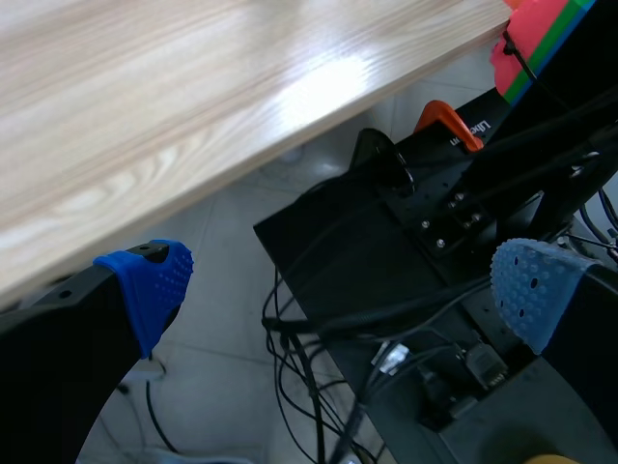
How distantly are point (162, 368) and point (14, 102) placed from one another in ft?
2.490

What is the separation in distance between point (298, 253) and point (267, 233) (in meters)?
0.049

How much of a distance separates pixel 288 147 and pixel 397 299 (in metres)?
0.260

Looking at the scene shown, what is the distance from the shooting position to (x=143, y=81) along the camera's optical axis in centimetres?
27.6

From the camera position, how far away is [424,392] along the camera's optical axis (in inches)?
16.45

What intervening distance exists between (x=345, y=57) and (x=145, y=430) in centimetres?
91.9

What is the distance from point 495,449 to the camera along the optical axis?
396 mm

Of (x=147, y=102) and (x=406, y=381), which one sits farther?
(x=406, y=381)

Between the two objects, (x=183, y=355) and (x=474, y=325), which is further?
(x=183, y=355)

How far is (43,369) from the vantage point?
6.6cm

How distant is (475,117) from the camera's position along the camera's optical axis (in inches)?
20.46

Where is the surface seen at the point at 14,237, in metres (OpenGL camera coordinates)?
(-0.188, 0.001, -0.237)

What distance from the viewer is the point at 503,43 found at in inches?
11.76

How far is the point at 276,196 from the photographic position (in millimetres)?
1049

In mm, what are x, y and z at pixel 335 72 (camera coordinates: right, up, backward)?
(17, 123, -277)

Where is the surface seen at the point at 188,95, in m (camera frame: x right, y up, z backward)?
(-0.089, 0.104, -0.271)

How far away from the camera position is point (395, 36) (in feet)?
0.943

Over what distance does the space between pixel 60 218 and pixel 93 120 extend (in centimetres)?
7.5

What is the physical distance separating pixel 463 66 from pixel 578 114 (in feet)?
3.510

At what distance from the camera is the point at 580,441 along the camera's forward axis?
15.74 inches

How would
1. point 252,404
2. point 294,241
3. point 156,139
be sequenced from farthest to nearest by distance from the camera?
point 252,404 → point 294,241 → point 156,139

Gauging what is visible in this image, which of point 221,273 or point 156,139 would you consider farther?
point 221,273

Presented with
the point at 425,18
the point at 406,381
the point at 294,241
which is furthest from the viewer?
the point at 294,241
